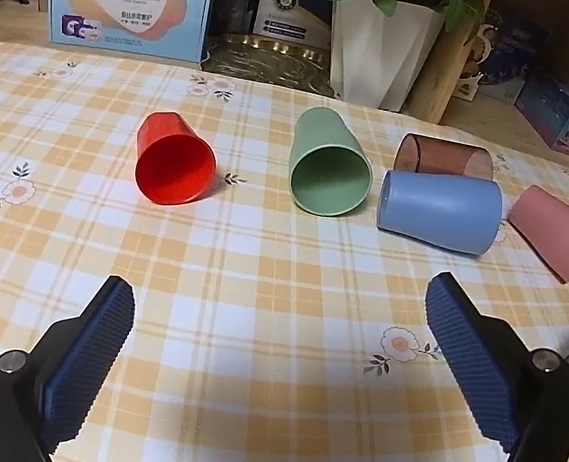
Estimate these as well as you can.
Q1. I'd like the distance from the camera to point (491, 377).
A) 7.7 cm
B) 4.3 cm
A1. A) 7.7 cm

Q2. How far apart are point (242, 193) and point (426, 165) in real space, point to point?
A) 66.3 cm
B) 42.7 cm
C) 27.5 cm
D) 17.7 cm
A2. D) 17.7 cm

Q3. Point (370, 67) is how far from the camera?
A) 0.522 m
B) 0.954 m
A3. A) 0.522 m

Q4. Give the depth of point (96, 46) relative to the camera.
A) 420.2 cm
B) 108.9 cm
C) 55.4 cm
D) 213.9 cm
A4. C) 55.4 cm

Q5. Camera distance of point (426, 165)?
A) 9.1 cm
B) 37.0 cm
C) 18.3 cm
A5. B) 37.0 cm

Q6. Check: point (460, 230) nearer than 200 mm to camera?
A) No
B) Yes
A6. A) No

